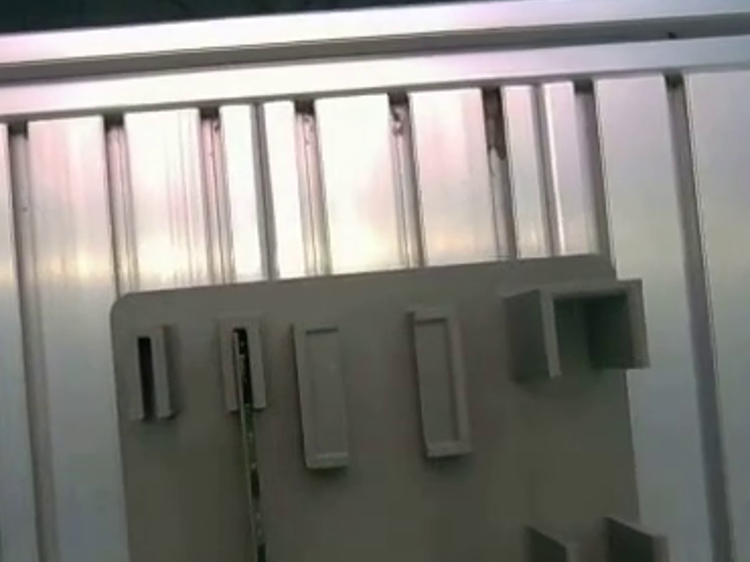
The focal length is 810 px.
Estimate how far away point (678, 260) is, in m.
0.338
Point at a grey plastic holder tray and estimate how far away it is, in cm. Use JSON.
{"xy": [444, 435], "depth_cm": 31.5}
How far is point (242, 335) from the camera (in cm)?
30.5
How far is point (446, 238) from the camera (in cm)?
33.5
